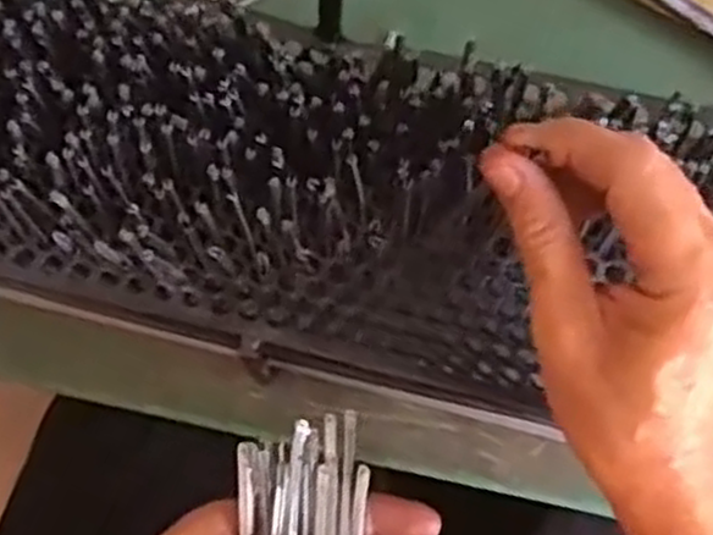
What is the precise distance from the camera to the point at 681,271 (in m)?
0.262

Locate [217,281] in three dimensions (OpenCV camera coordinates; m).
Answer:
(-0.057, 0.005, 0.383)

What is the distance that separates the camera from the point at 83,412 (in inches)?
19.94

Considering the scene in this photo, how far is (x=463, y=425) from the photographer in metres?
0.465

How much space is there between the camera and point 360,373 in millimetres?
386

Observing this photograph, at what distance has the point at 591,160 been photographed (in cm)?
27.5

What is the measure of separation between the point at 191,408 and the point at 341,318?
0.118 meters

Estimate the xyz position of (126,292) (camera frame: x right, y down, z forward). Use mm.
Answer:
(-94, 10, 381)

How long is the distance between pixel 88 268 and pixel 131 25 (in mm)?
99

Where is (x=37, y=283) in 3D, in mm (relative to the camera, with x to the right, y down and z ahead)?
(-131, 6, 382)

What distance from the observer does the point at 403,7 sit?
0.547 meters

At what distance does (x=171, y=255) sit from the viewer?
0.384 m

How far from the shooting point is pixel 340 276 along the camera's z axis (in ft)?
1.235

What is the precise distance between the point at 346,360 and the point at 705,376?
0.150 m

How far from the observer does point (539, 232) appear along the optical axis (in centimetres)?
29.0
